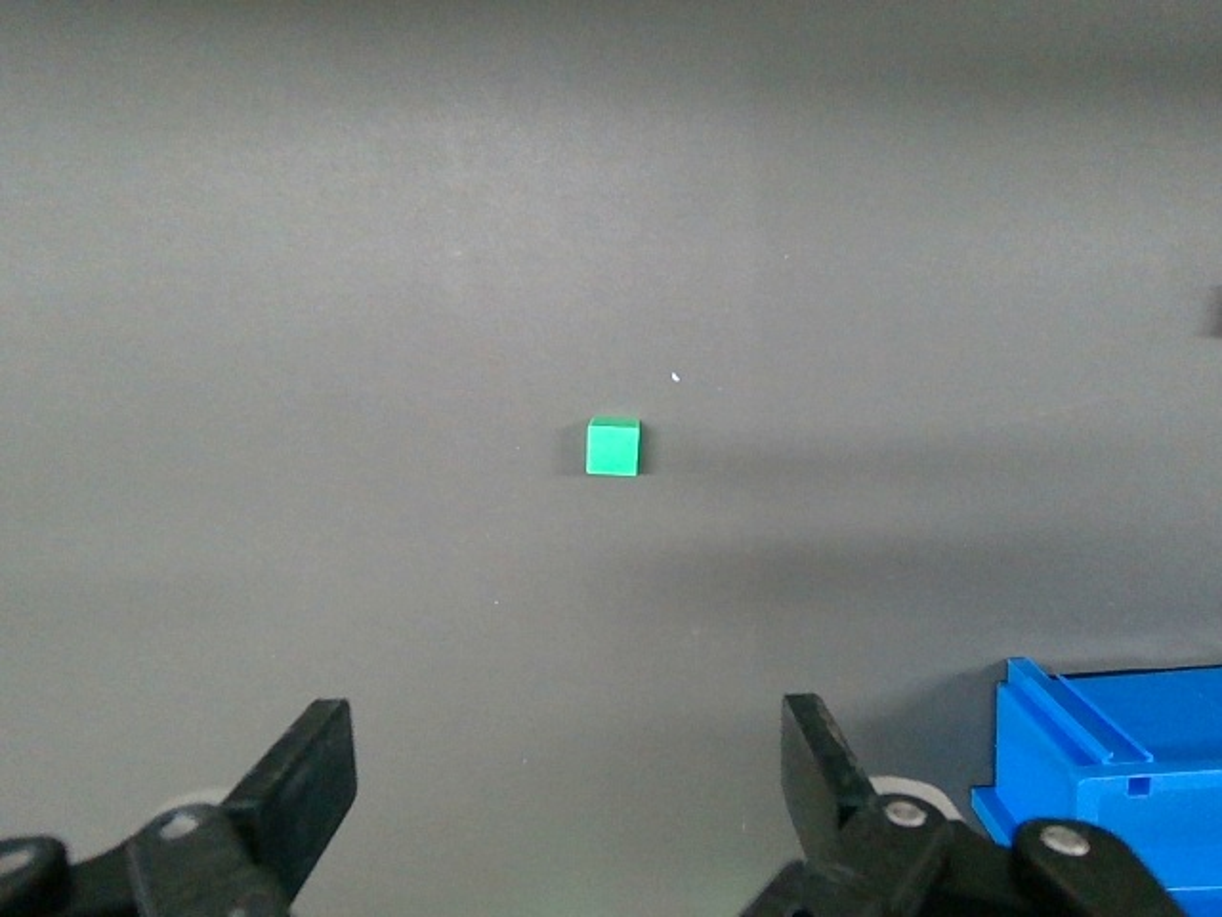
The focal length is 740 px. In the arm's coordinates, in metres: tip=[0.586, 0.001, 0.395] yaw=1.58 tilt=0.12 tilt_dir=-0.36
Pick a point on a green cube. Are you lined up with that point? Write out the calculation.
Green cube: at (611, 447)
Going straight down, the gripper lands at: (624, 452)
Offset right in the picture ≈ -0.009 m
Offset up in the picture ≈ 0.003 m
Picture right, in the arm's axes = (cos(yaw), sin(yaw)) = (cos(1.58), sin(1.58)) = (-0.009, 1.000)
Picture up, in the arm's axes = (-sin(yaw), cos(yaw)) = (-1.000, -0.009)
Move = offset right × picture right + offset up × picture up = -0.009 × (-0.009, 1.000) + 0.003 × (-1.000, -0.009) = (-0.003, -0.009) m
New position = tip + move = (0.586, 0.001) + (-0.003, -0.009) = (0.583, -0.008) m
Distance to move = √((-0.003)² + (-0.009)²) = 0.009 m
Lined up (within 0.02 m)? 0.009 < 0.02, so yes
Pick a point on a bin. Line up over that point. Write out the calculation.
Bin: at (1108, 767)
Going straight down, the gripper lands at: (624, 452)
Offset right in the picture ≈ 0.298 m
Offset up in the picture ≈ -0.182 m
Picture right, in the arm's axes = (cos(yaw), sin(yaw)) = (cos(1.58), sin(1.58)) = (-0.009, 1.000)
Picture up, in the arm's axes = (-sin(yaw), cos(yaw)) = (-1.000, -0.009)
Move = offset right × picture right + offset up × picture up = 0.298 × (-0.009, 1.000) + (-0.182) × (-1.000, -0.009) = (0.179, 0.300) m
New position = tip + move = (0.586, 0.001) + (0.179, 0.300) = (0.765, 0.301) m
Distance to move = √(0.179² + 0.300²) = 0.349 m
Lined up already (within 0.02 m)? 0.349 ≥ 0.02, so no
